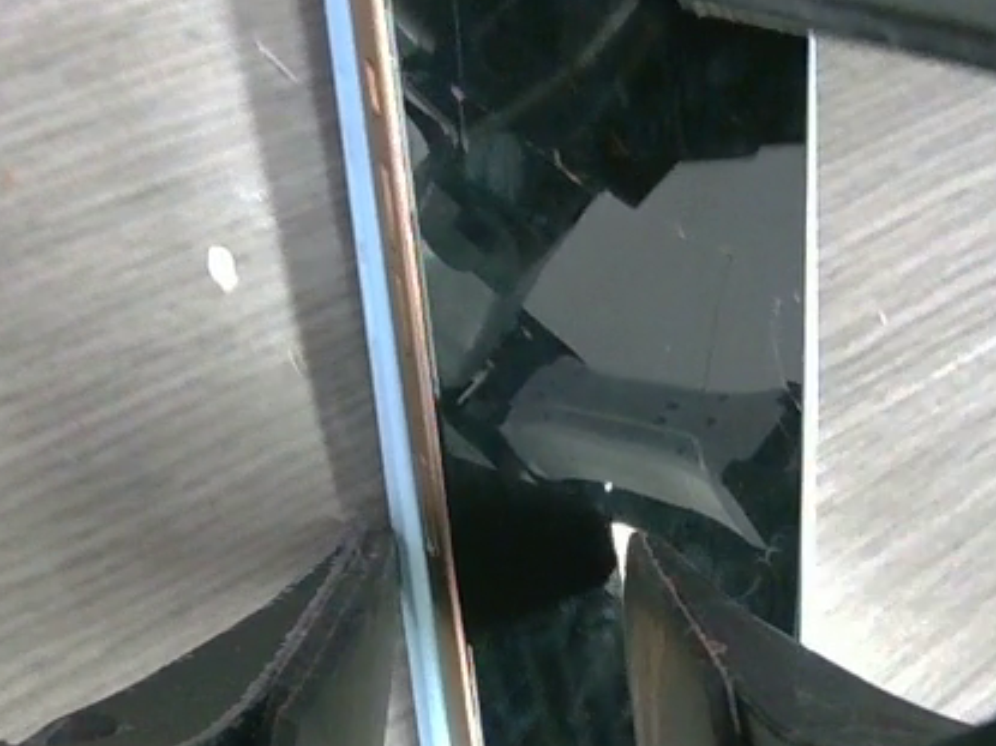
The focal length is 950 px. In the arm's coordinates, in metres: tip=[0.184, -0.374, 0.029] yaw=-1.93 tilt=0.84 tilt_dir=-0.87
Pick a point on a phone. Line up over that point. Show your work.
Phone: pixel (579, 154)
Where the gripper would land: (509, 561)
Error right in the image ≈ 0.007 m
Error up in the image ≈ 0.061 m
Image right, in the arm's axes = (cos(yaw), sin(yaw)) = (cos(-1.93), sin(-1.93)) = (-0.352, -0.936)
Image up, in the arm's axes = (-sin(yaw), cos(yaw)) = (0.936, -0.352)
Move = error right × image right + error up × image up = 0.007 × (-0.352, -0.936) + 0.061 × (0.936, -0.352) = (0.055, -0.028) m
Target = tip + move = (0.184, -0.374) + (0.055, -0.028) = (0.239, -0.402) m
Length of the move = √(0.055² + (-0.028)²) = 0.062 m
Already lined up (within 0.02 m)? 0.062 ≥ 0.02, so no
